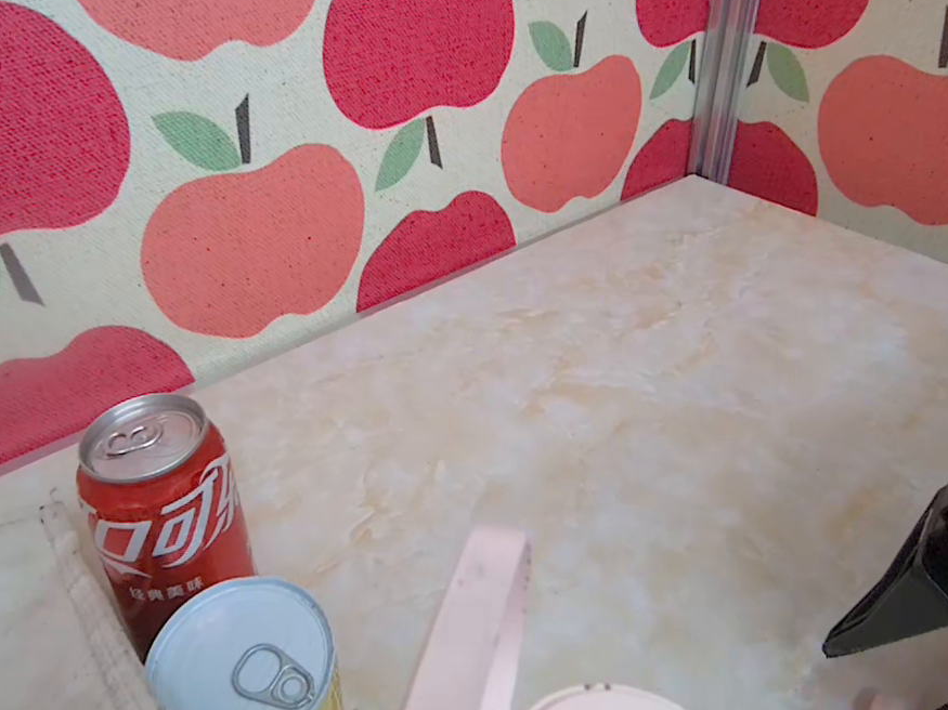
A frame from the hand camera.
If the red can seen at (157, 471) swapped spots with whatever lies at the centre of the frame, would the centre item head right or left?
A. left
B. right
A
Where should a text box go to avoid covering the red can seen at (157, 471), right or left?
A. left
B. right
B
